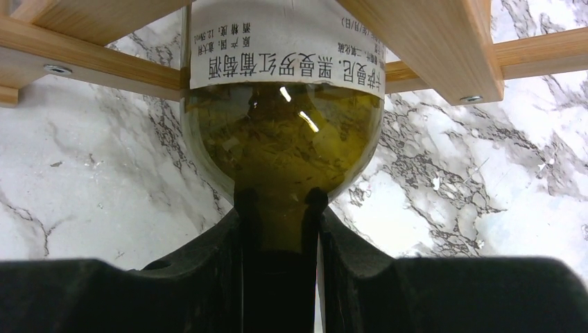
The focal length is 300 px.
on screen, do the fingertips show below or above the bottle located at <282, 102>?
below

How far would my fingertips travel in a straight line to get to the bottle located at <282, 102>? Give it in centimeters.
7.7

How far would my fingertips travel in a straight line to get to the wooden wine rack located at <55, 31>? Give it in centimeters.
10.7

